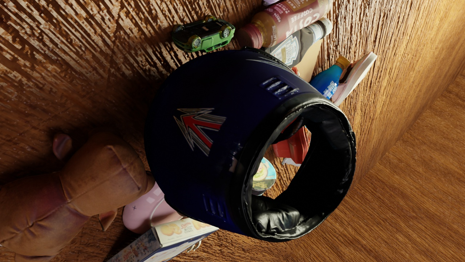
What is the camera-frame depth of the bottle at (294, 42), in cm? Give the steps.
Edge pixels: (273, 56), (332, 23)
True span parallel to the image plane: about 12.5 cm
Span in the image = sqrt((332 - 273)^2 + (56 - 23)^2) = 68 px
Focal length: about 330 px
Distance = focal length * true span / span in the image = 330 * 12.5 / 68 = 60.7 cm
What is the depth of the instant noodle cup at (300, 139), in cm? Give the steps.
Edge pixels: (297, 69), (276, 156)
True span parallel to the image plane: about 18.6 cm
Span in the image = sqrt((297 - 276)^2 + (156 - 69)^2) = 89 px
Distance = focal length * true span / span in the image = 330 * 18.6 / 89 = 69.0 cm
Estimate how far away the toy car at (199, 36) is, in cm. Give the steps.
Edge pixels: (174, 44), (233, 26)
True span parallel to the image plane: about 8.4 cm
Span in the image = sqrt((233 - 174)^2 + (44 - 26)^2) = 62 px
Distance = focal length * true span / span in the image = 330 * 8.4 / 62 = 44.7 cm
